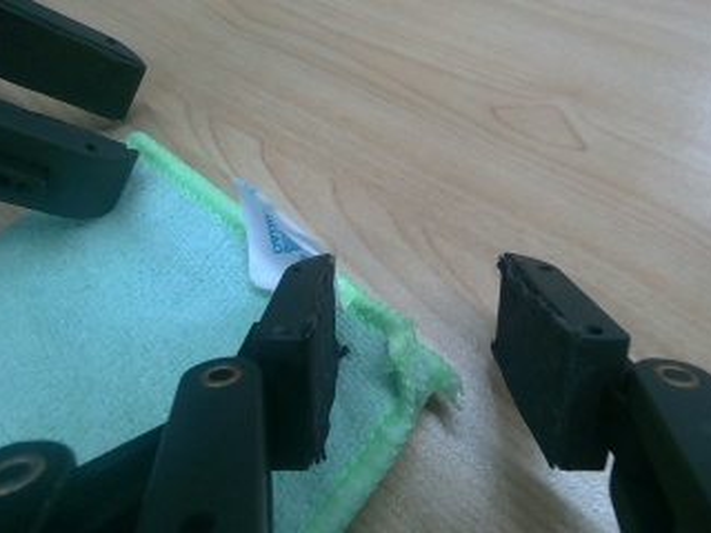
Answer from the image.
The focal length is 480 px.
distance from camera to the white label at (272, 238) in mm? 109 mm
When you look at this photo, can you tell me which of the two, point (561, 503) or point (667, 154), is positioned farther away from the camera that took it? point (667, 154)
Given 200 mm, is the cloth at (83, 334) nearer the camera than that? yes
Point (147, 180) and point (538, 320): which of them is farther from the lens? point (147, 180)
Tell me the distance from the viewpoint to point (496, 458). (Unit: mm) 101 mm
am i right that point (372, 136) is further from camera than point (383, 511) yes
